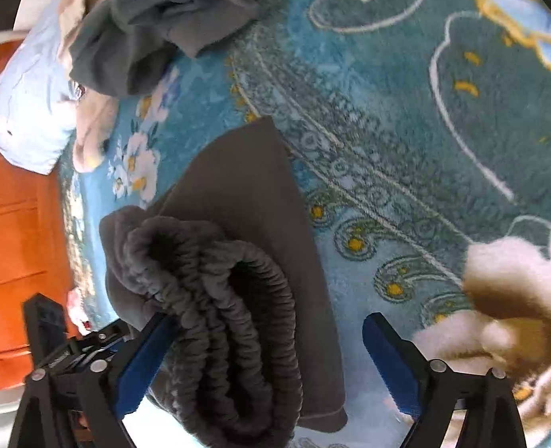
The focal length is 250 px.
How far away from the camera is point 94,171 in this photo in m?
0.355

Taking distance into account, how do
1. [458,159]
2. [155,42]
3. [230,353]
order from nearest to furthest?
[458,159] → [230,353] → [155,42]

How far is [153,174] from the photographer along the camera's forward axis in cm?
22.2

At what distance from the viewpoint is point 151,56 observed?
6.85 inches

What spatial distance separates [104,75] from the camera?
0.611 ft

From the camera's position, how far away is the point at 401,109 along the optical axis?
92mm

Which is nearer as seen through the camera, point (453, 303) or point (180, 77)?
point (453, 303)

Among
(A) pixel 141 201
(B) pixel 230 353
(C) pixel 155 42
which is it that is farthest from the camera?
(A) pixel 141 201

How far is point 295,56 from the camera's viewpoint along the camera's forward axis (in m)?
0.117

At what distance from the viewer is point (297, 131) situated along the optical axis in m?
0.123

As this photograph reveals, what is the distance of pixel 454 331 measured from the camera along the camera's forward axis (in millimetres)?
84

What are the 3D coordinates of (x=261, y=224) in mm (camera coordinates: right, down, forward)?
(-7, 0, 130)

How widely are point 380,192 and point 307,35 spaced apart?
9.9 centimetres

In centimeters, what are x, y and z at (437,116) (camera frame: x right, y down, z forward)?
(7.1, -4.8, 8.3)

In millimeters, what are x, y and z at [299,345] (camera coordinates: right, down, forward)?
(14, 67, 125)

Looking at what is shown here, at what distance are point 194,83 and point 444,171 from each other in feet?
0.609

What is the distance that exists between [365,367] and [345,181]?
0.099 m

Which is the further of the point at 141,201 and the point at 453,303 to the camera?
the point at 141,201

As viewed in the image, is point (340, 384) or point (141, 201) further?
point (141, 201)

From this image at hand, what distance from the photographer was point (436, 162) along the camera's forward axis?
0.284 ft

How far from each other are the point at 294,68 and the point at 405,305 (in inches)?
5.36

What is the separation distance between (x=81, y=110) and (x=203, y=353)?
1.451ft

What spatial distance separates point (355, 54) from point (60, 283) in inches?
42.64
